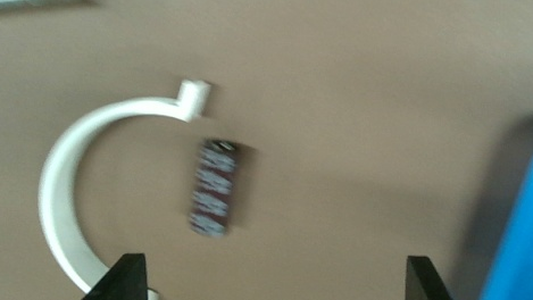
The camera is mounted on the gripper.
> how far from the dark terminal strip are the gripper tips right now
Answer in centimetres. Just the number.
13.9
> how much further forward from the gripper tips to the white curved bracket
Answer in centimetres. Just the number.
15.0
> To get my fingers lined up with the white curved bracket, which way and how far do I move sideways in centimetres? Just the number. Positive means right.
-16.7
